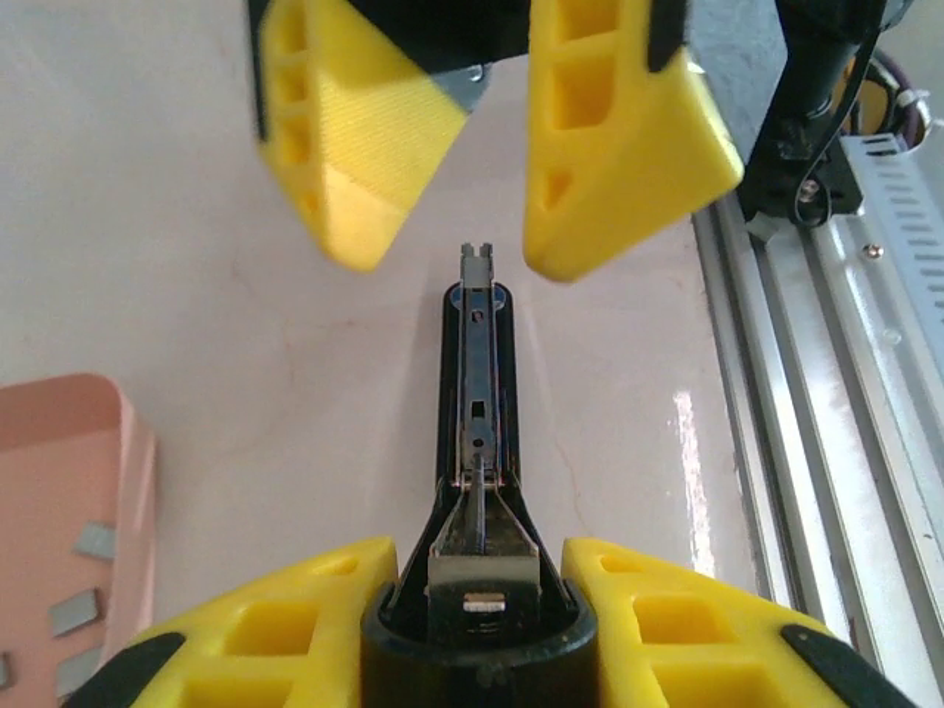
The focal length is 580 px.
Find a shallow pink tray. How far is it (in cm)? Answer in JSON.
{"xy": [77, 449], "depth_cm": 27.3}
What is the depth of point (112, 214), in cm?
35.0
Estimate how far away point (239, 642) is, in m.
0.068
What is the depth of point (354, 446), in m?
0.276
